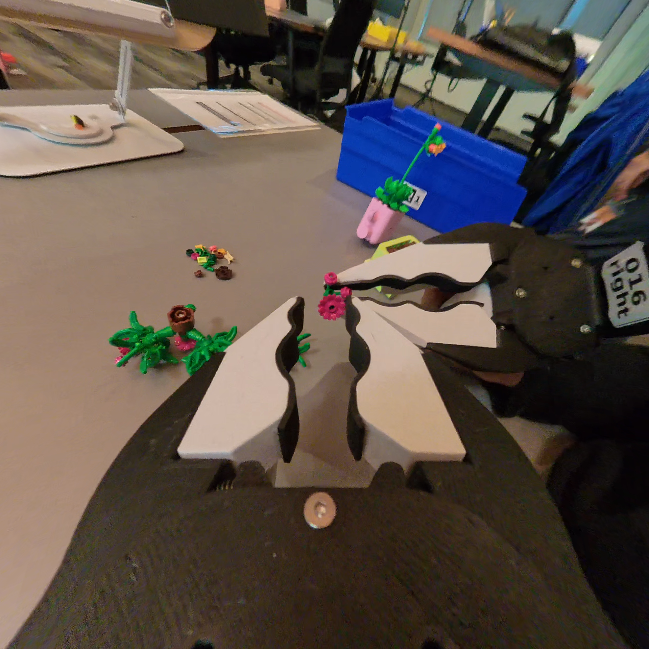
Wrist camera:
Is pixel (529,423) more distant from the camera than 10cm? Yep
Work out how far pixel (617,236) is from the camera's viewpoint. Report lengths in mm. About 1034mm.
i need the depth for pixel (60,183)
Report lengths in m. 0.294m from the camera.
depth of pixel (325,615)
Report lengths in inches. It's roughly 1.5in from the lens.
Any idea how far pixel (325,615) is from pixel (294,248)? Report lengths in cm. Roughly 31.8cm.
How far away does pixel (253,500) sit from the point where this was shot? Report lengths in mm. Its depth is about 51mm.
